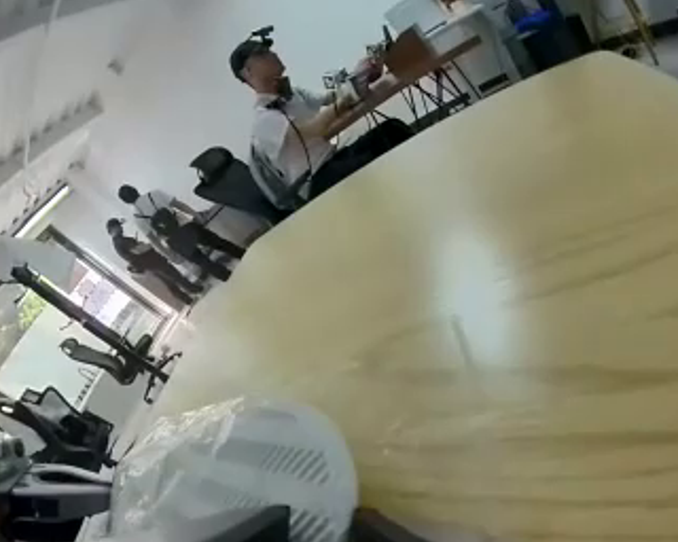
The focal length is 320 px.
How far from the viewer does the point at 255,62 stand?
1397 mm

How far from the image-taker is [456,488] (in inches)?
3.65

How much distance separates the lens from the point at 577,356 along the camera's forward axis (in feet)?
0.33

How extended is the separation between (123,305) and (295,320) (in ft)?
18.45

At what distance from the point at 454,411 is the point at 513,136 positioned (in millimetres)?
246

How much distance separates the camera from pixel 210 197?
5.519 feet

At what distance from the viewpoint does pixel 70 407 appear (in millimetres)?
2003

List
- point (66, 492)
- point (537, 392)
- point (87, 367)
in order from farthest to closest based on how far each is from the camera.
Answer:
point (87, 367), point (66, 492), point (537, 392)

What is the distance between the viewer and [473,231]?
200mm

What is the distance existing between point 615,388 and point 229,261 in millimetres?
4061

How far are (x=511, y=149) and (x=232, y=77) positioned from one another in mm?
3697

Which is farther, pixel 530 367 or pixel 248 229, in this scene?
pixel 248 229

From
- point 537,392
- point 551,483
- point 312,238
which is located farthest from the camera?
point 312,238

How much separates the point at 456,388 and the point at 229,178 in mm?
1921

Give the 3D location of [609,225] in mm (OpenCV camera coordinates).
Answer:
(131, -29, 134)

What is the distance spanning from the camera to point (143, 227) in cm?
311.4

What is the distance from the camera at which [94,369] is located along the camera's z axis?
3751 millimetres

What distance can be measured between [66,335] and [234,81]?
4.05m

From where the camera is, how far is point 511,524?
0.07 m

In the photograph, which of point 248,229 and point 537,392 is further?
point 248,229

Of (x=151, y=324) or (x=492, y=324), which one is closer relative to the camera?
(x=492, y=324)

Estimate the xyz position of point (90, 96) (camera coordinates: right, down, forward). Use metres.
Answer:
(-3.077, -2.419, 3.374)

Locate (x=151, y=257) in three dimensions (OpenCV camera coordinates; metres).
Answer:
(-2.383, -0.260, 3.789)
